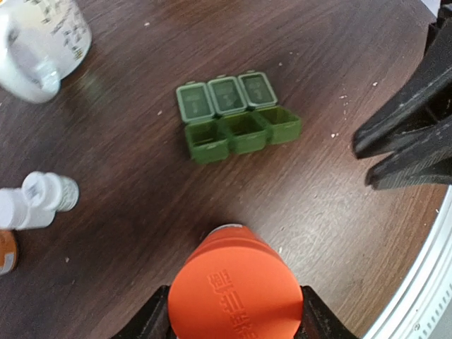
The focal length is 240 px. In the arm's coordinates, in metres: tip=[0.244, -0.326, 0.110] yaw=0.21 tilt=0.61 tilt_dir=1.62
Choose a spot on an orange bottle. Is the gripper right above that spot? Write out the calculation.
Orange bottle: pixel (234, 289)
Going straight down, the gripper lands at: (234, 299)
Offset right in the image ≈ -0.002 m
Offset up in the image ≈ 0.010 m
Image right, in the arm's axes = (cos(yaw), sin(yaw)) = (cos(0.21), sin(0.21)) = (0.978, 0.208)
Image up, in the arm's axes = (-sin(yaw), cos(yaw)) = (-0.208, 0.978)
Move = offset right × image right + offset up × image up = -0.002 × (0.978, 0.208) + 0.010 × (-0.208, 0.978) = (-0.004, 0.009) m
Goal = tip + move = (0.244, -0.326) + (-0.004, 0.009) = (0.240, -0.317) m
Distance to move = √((-0.004)² + 0.009²) = 0.010 m
Lined up (within 0.02 m)? 0.010 < 0.02, so yes
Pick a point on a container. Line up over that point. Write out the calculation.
Container: pixel (244, 137)
Going straight down, the gripper lands at: (234, 299)
Offset right in the image ≈ 0.013 m
Offset up in the image ≈ 0.092 m
Image right, in the arm's axes = (cos(yaw), sin(yaw)) = (cos(0.21), sin(0.21)) = (0.978, 0.208)
Image up, in the arm's axes = (-sin(yaw), cos(yaw)) = (-0.208, 0.978)
Move = offset right × image right + offset up × image up = 0.013 × (0.978, 0.208) + 0.092 × (-0.208, 0.978) = (-0.006, 0.093) m
Goal = tip + move = (0.244, -0.326) + (-0.006, 0.093) = (0.238, -0.233) m
Distance to move = √((-0.006)² + 0.093²) = 0.093 m
Lined up before moving (within 0.02 m)? 0.093 ≥ 0.02, so no
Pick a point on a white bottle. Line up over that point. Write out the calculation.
White bottle: pixel (46, 191)
Going straight down, the gripper lands at: (234, 299)
Offset right in the image ≈ -0.130 m
Offset up in the image ≈ 0.048 m
Image right, in the arm's axes = (cos(yaw), sin(yaw)) = (cos(0.21), sin(0.21)) = (0.978, 0.208)
Image up, in the arm's axes = (-sin(yaw), cos(yaw)) = (-0.208, 0.978)
Move = offset right × image right + offset up × image up = -0.130 × (0.978, 0.208) + 0.048 × (-0.208, 0.978) = (-0.137, 0.020) m
Goal = tip + move = (0.244, -0.326) + (-0.137, 0.020) = (0.107, -0.306) m
Distance to move = √((-0.137)² + 0.020²) = 0.138 m
Lined up before moving (within 0.02 m)? 0.138 ≥ 0.02, so no
